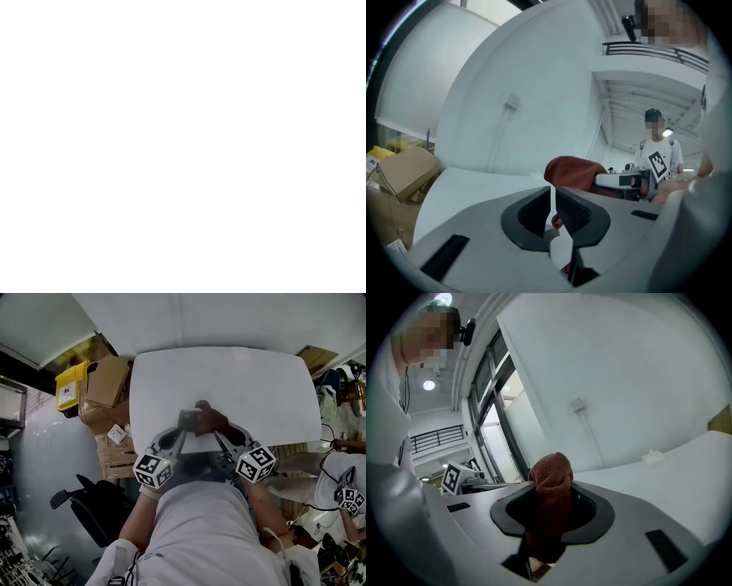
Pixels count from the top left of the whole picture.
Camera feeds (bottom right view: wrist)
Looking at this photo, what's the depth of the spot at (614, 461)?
52.8 centimeters

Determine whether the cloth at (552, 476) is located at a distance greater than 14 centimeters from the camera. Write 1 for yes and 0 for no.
0

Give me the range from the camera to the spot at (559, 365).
55.7 centimeters

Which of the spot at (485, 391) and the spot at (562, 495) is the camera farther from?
the spot at (485, 391)

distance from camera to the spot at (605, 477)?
45.2 centimeters

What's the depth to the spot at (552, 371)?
59.5 centimeters

